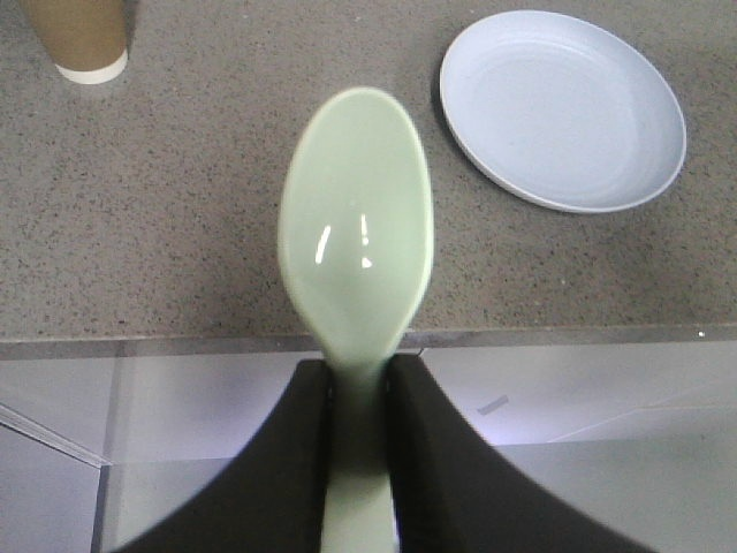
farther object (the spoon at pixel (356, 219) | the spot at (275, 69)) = The spot at (275, 69)
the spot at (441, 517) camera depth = 6.5 cm
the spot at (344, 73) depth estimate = 51.7 cm
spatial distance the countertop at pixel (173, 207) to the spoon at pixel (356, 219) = 33.5 cm
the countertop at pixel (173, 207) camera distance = 43.0 cm
